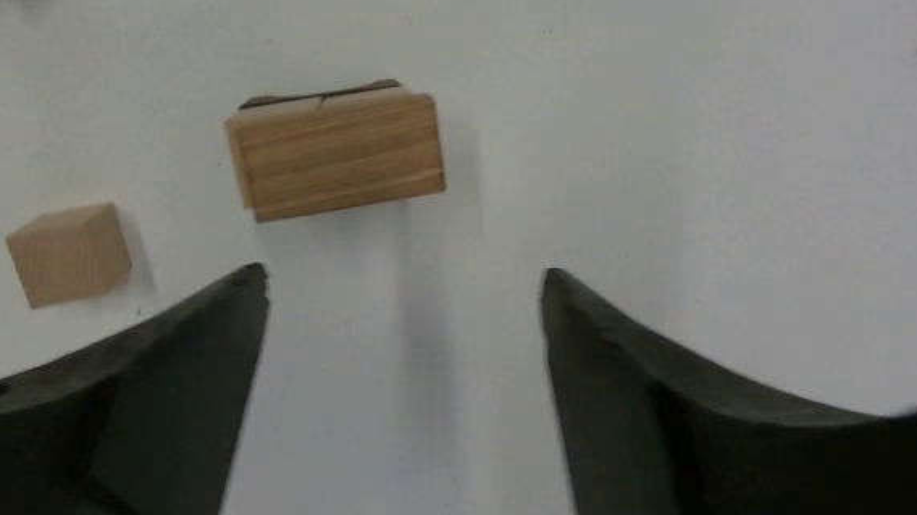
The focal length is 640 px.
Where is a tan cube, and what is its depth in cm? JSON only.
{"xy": [68, 254], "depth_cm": 23.3}
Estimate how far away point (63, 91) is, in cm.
24.5
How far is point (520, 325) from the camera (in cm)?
29.5
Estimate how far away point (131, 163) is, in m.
0.256
